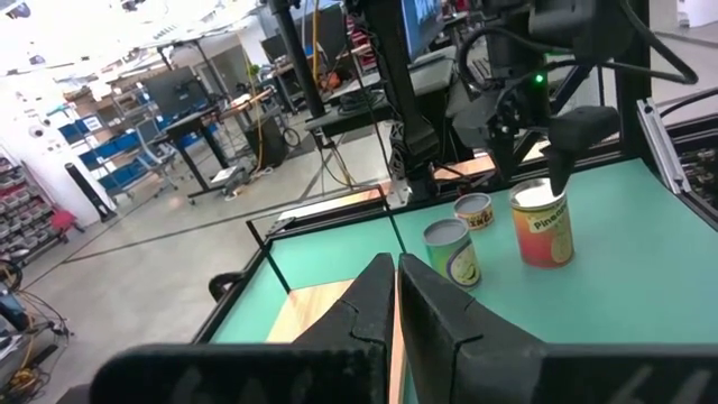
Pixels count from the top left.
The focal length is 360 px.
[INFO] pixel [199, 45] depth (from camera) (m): 4.78
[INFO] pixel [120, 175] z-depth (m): 5.17
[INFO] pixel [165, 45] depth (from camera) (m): 4.80
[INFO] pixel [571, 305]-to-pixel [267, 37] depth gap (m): 4.60
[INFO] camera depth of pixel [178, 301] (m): 2.60
